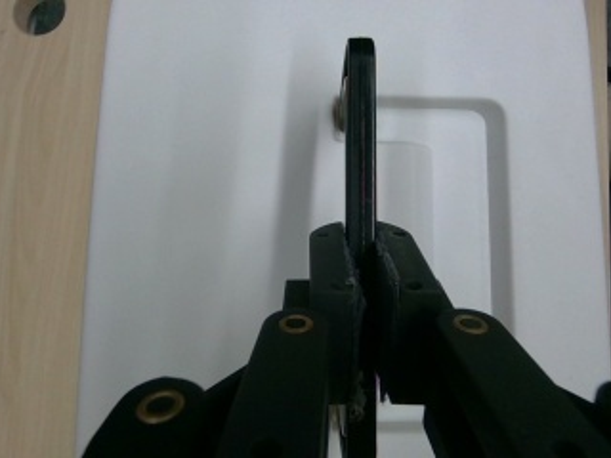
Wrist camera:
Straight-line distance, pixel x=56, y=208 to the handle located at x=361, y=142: 349 millimeters.
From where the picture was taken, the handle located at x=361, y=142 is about 111 millimeters away.
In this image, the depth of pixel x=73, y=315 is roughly 357 millimeters.
